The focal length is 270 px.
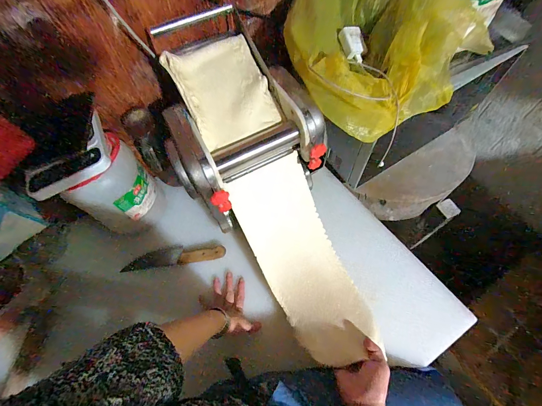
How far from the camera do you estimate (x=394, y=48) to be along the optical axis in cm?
51.6

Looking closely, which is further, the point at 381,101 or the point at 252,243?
the point at 252,243

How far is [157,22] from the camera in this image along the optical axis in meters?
0.544

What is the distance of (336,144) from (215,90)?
1.242 ft

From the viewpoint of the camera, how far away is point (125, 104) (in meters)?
0.610

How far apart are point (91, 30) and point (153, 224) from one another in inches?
17.85

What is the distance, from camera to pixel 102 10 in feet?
1.610

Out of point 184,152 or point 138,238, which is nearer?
point 184,152

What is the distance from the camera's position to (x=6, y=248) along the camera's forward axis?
1.636 feet

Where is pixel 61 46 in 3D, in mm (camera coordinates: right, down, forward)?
(-386, -288, 495)

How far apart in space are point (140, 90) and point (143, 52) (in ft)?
0.260

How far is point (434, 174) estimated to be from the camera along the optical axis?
79.5 cm

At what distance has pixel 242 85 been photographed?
21.62 inches

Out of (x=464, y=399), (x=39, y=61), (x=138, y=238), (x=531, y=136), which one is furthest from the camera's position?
(x=464, y=399)

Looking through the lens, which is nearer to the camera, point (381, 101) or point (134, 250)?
point (381, 101)

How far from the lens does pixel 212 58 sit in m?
0.540

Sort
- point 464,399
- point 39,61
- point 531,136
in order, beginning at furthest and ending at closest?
point 464,399
point 531,136
point 39,61

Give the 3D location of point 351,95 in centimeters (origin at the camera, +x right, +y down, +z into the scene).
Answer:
(14.5, -19.4, 48.4)

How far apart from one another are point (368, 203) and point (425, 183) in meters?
0.170

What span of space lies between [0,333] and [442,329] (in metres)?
1.000

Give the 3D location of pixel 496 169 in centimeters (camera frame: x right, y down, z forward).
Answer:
(83.7, -12.4, 99.8)

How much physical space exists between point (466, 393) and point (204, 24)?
66.66 inches

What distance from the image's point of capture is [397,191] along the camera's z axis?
77.8 cm
